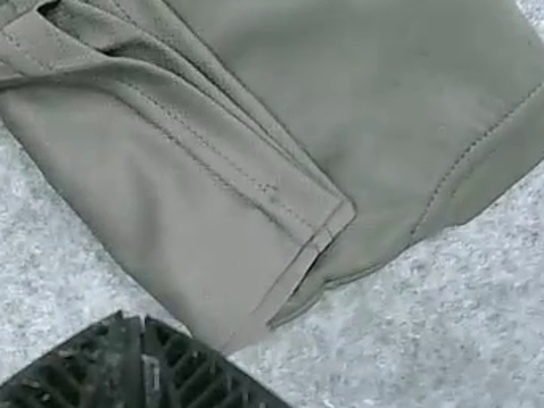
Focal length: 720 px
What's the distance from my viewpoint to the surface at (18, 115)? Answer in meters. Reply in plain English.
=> The surface at (18, 115) has a depth from the camera of 0.223 m.
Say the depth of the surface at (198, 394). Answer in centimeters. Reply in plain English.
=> The surface at (198, 394) sits 11.3 cm from the camera.
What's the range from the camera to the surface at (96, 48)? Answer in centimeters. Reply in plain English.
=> In this image, the depth of the surface at (96, 48) is roughly 22.3 cm.
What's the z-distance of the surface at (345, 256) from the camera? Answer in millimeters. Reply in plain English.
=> From the lens, the surface at (345, 256) is about 261 mm away.
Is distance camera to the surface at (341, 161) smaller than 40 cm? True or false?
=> True.
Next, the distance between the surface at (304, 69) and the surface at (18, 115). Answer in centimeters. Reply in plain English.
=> A straight line from the surface at (304, 69) to the surface at (18, 115) would be 9.3 cm long.
